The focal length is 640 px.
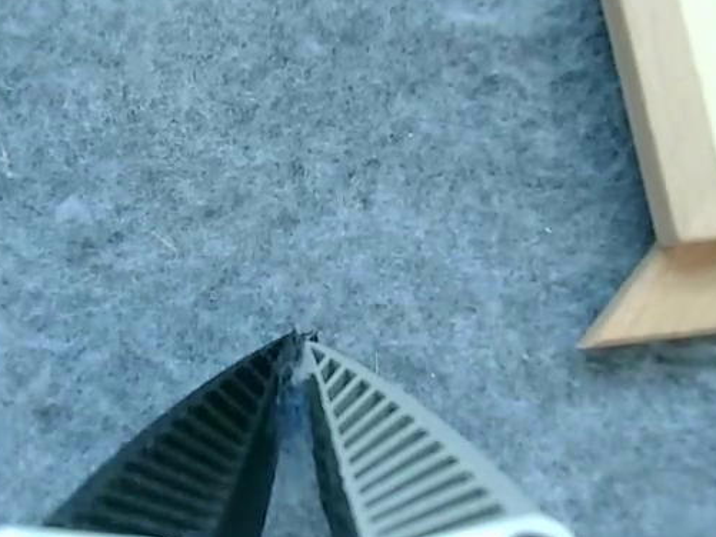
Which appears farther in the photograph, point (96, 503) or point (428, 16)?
point (428, 16)

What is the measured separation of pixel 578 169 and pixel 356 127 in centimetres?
4.5

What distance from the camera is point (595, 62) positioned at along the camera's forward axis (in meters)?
0.132

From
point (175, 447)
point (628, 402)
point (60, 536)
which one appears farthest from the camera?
point (628, 402)

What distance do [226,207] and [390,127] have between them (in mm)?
39

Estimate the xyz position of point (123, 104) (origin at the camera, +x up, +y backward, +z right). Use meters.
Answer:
(0.036, -0.139, -0.051)

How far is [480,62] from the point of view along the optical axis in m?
0.133

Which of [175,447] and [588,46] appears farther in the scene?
[588,46]

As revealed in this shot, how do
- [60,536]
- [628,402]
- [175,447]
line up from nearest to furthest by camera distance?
1. [60,536]
2. [175,447]
3. [628,402]

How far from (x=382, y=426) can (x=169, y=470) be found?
0.032 meters

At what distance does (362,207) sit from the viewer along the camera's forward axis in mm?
135

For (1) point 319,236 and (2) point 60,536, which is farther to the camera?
(1) point 319,236

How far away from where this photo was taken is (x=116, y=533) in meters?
0.079

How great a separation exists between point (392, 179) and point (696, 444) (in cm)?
7.7

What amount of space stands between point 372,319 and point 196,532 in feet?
0.202

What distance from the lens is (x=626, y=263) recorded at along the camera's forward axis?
129mm

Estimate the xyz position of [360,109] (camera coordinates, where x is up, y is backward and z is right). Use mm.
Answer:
(33, -135, 1)

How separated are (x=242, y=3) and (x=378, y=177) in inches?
1.88

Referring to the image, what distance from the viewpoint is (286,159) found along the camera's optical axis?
0.447 feet

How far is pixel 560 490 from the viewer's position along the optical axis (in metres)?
0.127

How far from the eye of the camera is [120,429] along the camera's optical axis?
136 mm

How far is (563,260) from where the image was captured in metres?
0.130

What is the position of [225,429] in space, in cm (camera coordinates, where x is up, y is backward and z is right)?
(-2.5, -10.1, -2.1)
